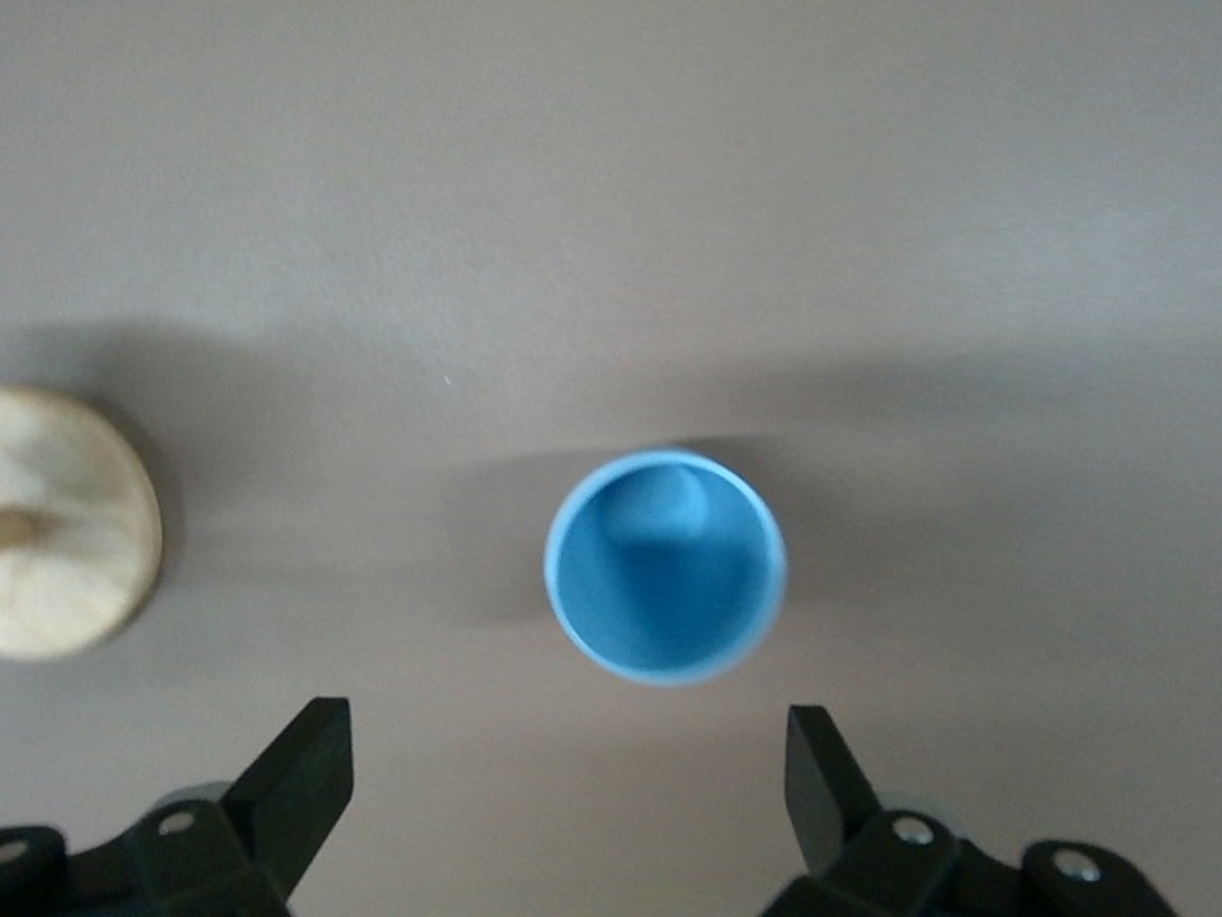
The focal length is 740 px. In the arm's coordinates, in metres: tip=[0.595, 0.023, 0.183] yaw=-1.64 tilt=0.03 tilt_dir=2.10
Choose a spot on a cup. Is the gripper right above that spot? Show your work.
Cup: pixel (663, 558)
Where the gripper would land: (594, 609)
Error right in the image: about 0.028 m
Error up in the image: about -0.001 m
Image right, in the arm's axes = (cos(yaw), sin(yaw)) = (cos(-1.64), sin(-1.64)) = (-0.069, -0.998)
Image up, in the arm's axes = (-sin(yaw), cos(yaw)) = (0.998, -0.069)
Move = error right * image right + error up * image up = 0.028 * (-0.069, -0.998) + (-0.001) * (0.998, -0.069) = (-0.003, -0.028) m
New position = tip + move = (0.595, 0.023) + (-0.003, -0.028) = (0.592, -0.005) m
Length of the move = sqrt((-0.003)^2 + (-0.028)^2) = 0.028 m
Lined up (within 0.02 m)? 0.028 >= 0.02, so no
